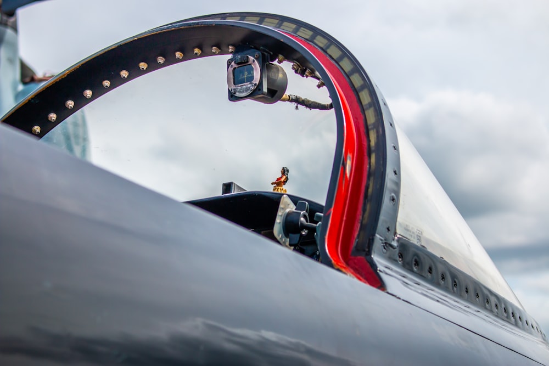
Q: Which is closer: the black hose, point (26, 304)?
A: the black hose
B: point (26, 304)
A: B
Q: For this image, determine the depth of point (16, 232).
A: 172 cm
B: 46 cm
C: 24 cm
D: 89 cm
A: D
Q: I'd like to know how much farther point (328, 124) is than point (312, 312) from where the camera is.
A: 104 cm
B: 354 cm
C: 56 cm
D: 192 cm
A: C
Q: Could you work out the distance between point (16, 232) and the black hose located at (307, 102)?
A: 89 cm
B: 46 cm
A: A
